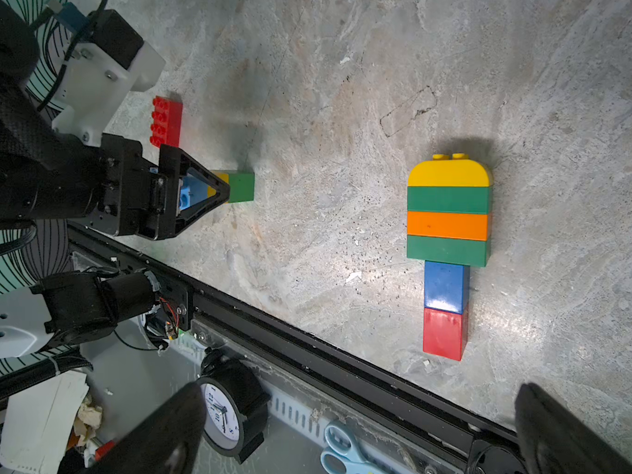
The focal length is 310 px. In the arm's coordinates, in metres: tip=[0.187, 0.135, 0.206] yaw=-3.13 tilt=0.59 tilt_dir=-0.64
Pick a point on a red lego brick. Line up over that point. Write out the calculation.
Red lego brick: pixel (445, 329)
Spot straight below the gripper: (461, 269)
Gap right in the picture ~ -0.011 m
Gap up in the picture ~ -0.049 m
Picture right, in the arm's axes = (cos(yaw), sin(yaw)) = (cos(-3.13), sin(-3.13)) = (-1.000, -0.012)
Picture up, in the arm's axes = (-sin(yaw), cos(yaw)) = (0.012, -1.000)
Move = gap right * picture right + gap up * picture up = -0.011 * (-1.000, -0.012) + (-0.049) * (0.012, -1.000) = (0.010, 0.049) m
Target = tip + move = (0.187, 0.135) + (0.010, 0.049) = (0.197, 0.184) m
Distance to move = sqrt(0.010**2 + 0.049**2) = 0.050 m
Already lined up (within 0.02 m)? 0.050 >= 0.02, so no
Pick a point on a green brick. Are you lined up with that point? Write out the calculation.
Green brick: pixel (464, 252)
Spot straight below the gripper: (461, 269)
Gap right in the picture ~ 0.002 m
Gap up in the picture ~ 0.013 m
Picture right, in the arm's axes = (cos(yaw), sin(yaw)) = (cos(-3.13), sin(-3.13)) = (-1.000, -0.012)
Picture up, in the arm's axes = (-sin(yaw), cos(yaw)) = (0.012, -1.000)
Move = gap right * picture right + gap up * picture up = 0.002 * (-1.000, -0.012) + 0.013 * (0.012, -1.000) = (-0.002, -0.013) m
Target = tip + move = (0.187, 0.135) + (-0.002, -0.013) = (0.185, 0.122) m
Distance to move = sqrt((-0.002)**2 + (-0.013)**2) = 0.013 m
Lined up (within 0.02 m)? 0.013 < 0.02, so yes
